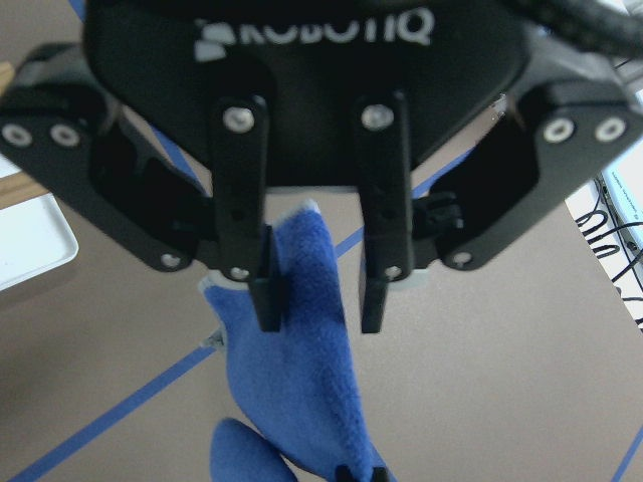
Please report the distance between the lens and point (115, 172). In inches, please. Digits only.
Answer: 4
Along the viewing direction, how far away is point (27, 398)? In inches, please. Digits only.
Answer: 12
Am I right that point (26, 338) is closer to the camera than point (229, 244), or not?
Answer: No
Distance of point (602, 142) from camera < 6 inches?
Answer: Yes
Camera-to-point (109, 103) range? In inches, please. Digits only.
Answer: 4
